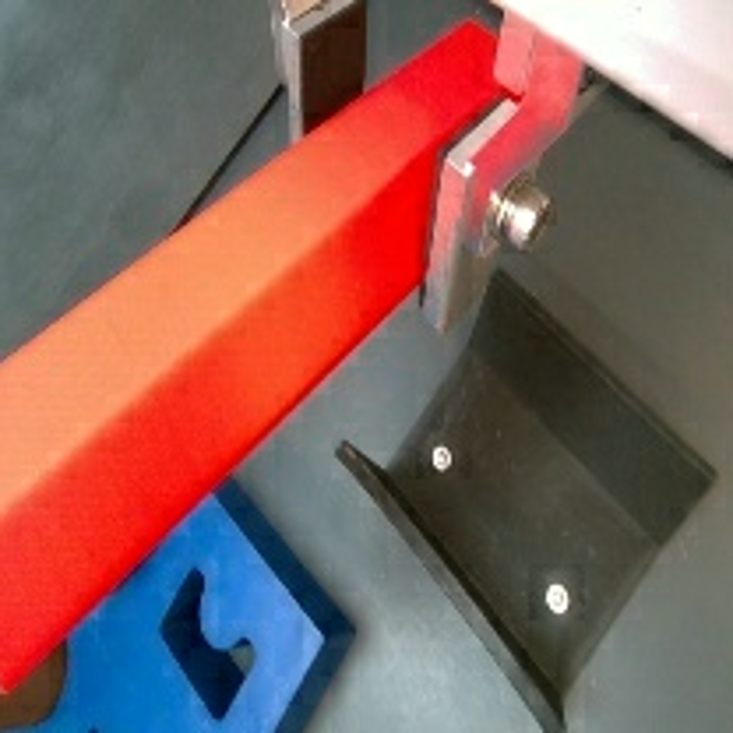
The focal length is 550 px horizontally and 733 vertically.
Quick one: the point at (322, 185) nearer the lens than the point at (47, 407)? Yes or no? no
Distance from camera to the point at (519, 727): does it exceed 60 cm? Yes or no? no
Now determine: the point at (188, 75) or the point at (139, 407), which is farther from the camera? the point at (188, 75)
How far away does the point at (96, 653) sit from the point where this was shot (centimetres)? approx. 29.0 cm
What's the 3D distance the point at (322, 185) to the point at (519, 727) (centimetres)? approx. 23.4 cm
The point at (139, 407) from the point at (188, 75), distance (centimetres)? approx. 32.6 cm
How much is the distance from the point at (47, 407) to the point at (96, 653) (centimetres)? approx. 24.0 cm
